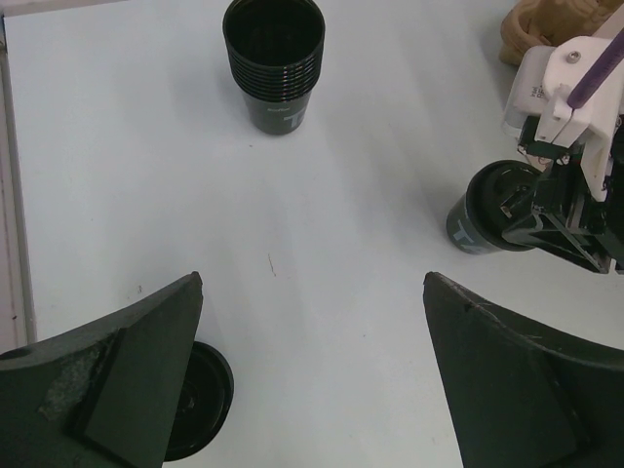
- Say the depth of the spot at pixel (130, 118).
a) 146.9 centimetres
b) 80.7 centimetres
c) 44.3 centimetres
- c
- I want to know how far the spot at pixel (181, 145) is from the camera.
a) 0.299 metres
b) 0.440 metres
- b
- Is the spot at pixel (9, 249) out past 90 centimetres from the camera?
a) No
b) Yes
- a
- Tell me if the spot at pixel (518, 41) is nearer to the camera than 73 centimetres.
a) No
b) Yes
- b
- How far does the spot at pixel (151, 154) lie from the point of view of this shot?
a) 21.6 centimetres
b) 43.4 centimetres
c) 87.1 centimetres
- b
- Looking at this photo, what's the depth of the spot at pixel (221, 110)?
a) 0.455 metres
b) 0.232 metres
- a
